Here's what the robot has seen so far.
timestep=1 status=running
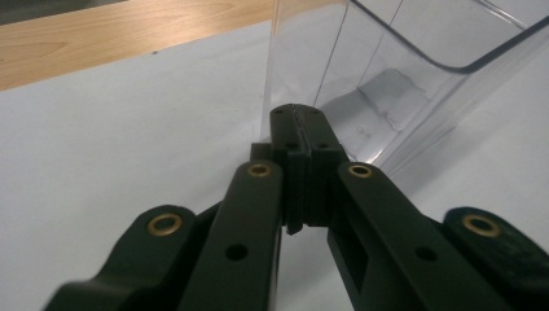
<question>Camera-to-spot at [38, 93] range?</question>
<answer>Approx. 16.4 cm.</answer>
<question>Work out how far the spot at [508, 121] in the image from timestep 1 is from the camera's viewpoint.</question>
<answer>Approx. 19.5 cm.</answer>
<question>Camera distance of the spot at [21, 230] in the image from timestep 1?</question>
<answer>Approx. 12.5 cm.</answer>
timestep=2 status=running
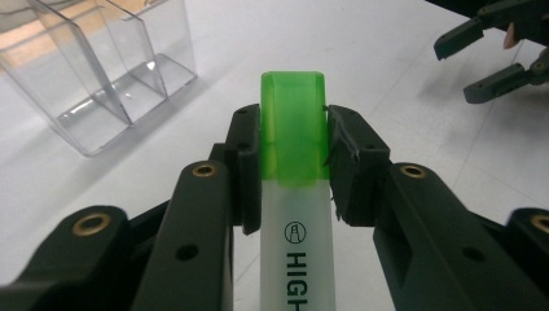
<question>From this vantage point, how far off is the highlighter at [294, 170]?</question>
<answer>Approx. 8.4 cm.</answer>
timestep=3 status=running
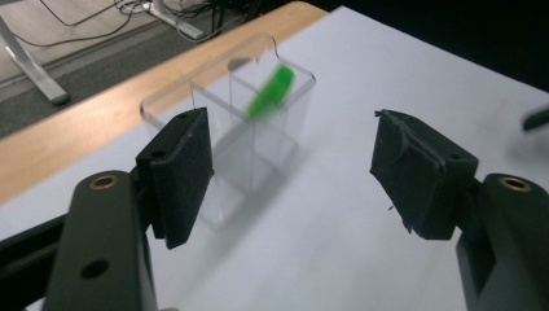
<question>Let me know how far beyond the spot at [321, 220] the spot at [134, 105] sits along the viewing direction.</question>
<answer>Approx. 10.1 cm.</answer>
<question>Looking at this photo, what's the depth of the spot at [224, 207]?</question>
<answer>Approx. 24.6 cm.</answer>
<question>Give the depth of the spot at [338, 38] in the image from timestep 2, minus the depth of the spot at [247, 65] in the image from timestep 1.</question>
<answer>14.7 cm.</answer>
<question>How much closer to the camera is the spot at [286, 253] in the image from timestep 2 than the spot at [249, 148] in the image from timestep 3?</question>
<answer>14.0 cm.</answer>
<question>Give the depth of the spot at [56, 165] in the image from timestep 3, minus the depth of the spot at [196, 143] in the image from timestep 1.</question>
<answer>12.4 cm.</answer>
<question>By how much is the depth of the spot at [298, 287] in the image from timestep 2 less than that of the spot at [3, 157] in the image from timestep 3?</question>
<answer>20.2 cm.</answer>
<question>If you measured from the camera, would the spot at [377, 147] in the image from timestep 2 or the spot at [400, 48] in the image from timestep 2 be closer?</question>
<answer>The spot at [377, 147] in the image from timestep 2.</answer>
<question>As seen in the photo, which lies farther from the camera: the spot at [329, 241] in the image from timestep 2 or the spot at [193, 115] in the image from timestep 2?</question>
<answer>The spot at [193, 115] in the image from timestep 2.</answer>
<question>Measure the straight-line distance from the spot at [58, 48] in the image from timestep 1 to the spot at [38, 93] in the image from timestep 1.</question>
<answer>Approx. 7.4 cm.</answer>
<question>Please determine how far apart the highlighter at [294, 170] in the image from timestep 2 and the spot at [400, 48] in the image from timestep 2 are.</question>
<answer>Approx. 32.5 cm.</answer>
